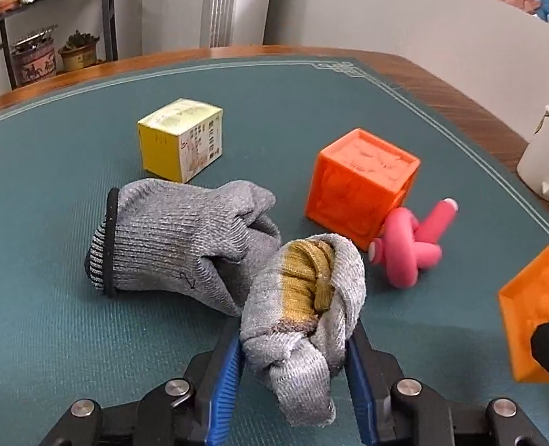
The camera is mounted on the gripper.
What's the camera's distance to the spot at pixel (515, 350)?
approximately 114 millimetres
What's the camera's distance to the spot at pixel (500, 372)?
approximately 147 millimetres
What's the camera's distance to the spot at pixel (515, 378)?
approximately 106 millimetres
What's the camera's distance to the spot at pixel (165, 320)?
approximately 161 millimetres
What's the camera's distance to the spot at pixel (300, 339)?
approximately 101 millimetres
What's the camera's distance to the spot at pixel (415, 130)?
approximately 354 millimetres
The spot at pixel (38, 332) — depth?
approximately 143 millimetres
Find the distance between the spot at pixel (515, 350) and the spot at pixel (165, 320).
approximately 180 millimetres
